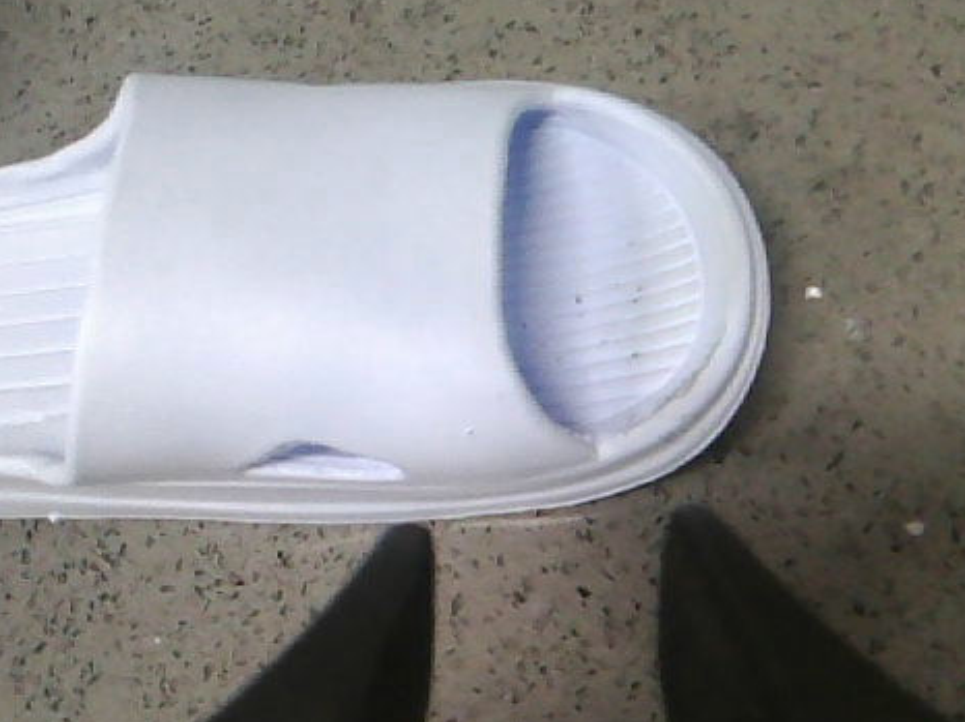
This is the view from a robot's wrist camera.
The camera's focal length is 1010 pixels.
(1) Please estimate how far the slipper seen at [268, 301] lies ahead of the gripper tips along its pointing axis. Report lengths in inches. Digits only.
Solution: 3.0
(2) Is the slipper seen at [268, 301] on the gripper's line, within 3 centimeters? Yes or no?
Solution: no
